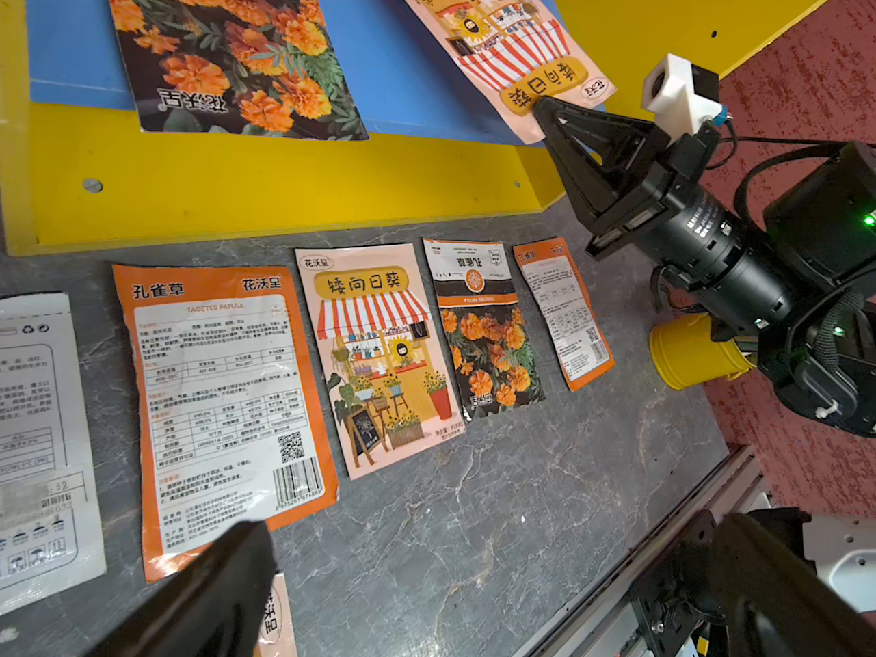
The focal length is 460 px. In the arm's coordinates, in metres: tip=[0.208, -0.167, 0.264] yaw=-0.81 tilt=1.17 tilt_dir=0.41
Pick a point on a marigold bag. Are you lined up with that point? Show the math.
Marigold bag: at (215, 7)
Where the gripper would land if it went straight down: (205, 576)
Error right in the picture: about -0.096 m (as if seen from straight overhead; perspective puts the point's pixel right of the landing spot)
Error up in the picture: about 0.228 m
Picture right, in the arm's axes = (cos(yaw), sin(yaw)) = (cos(-0.81), sin(-0.81)) = (0.689, -0.724)
Picture up, in the arm's axes = (-sin(yaw), cos(yaw)) = (0.724, 0.689)
Move = error right * picture right + error up * picture up = -0.096 * (0.689, -0.724) + 0.228 * (0.724, 0.689) = (0.099, 0.227) m
New position = tip + move = (0.208, -0.167) + (0.099, 0.227) = (0.307, 0.060) m
Length of the move = sqrt(0.099^2 + 0.227^2) = 0.248 m
Lined up (within 0.02 m)? 0.248 >= 0.02, so no
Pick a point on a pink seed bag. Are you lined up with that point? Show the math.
Pink seed bag: at (492, 20)
Where the gripper would land if it went straight down: (205, 576)
Error right in the picture: about 0.051 m
Error up in the picture: about 0.317 m
Picture right, in the arm's axes = (cos(yaw), sin(yaw)) = (cos(-0.81), sin(-0.81)) = (0.689, -0.724)
Picture up, in the arm's axes = (-sin(yaw), cos(yaw)) = (0.724, 0.689)
Move = error right * picture right + error up * picture up = 0.051 * (0.689, -0.724) + 0.317 * (0.724, 0.689) = (0.265, 0.181) m
New position = tip + move = (0.208, -0.167) + (0.265, 0.181) = (0.473, 0.014) m
Length of the move = sqrt(0.265^2 + 0.181^2) = 0.321 m
Lined up (within 0.02 m)? 0.321 >= 0.02, so no
